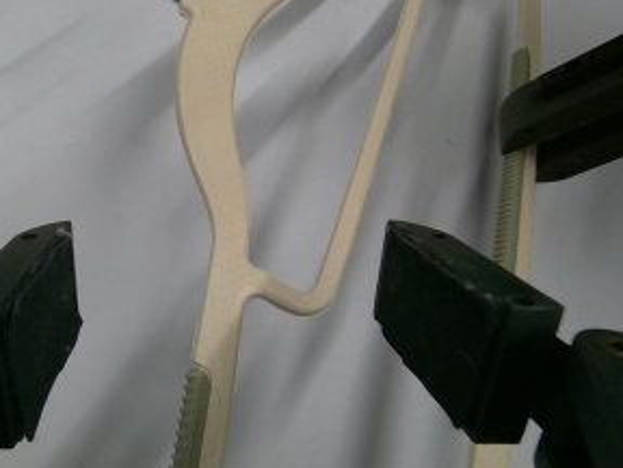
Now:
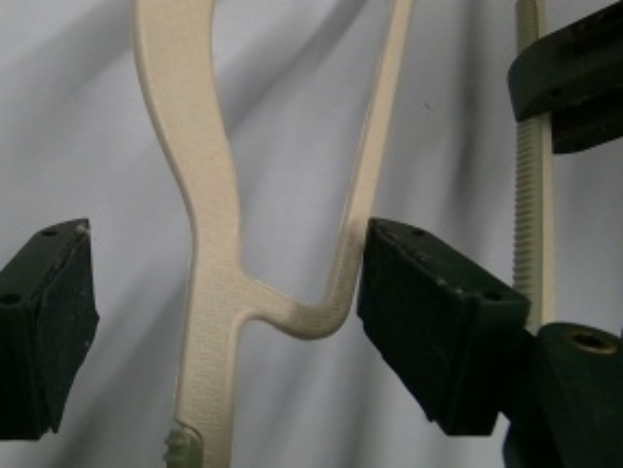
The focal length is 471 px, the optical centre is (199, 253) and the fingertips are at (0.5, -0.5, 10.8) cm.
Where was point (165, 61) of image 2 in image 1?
[197, 101]
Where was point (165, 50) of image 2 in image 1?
[198, 92]
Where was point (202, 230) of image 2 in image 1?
[218, 230]
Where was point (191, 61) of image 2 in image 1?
[218, 101]
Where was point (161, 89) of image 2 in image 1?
[192, 122]
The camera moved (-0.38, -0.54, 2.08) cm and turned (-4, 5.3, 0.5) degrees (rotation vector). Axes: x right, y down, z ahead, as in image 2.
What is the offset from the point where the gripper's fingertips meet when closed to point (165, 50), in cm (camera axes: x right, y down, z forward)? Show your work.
Match in image 1: (198, 92)
Lens distortion: too large to triangulate
Depth by eye ≈ 8.9 cm
Right of the camera = (x - centre x) * depth / focal length = (165 - 199) * 8.9 / 471 = -0.6 cm
Down from the camera = (y - centre y) * depth / focal length = (50 - 253) * 8.9 / 471 = -3.8 cm
From the fingertips = (right, down, depth) - fingertips = (-0.6, -3.8, 8.9) - (0.5, -0.5, 10.8) = (-1.1, -3.3, -1.9) cm
Between the fingers? no
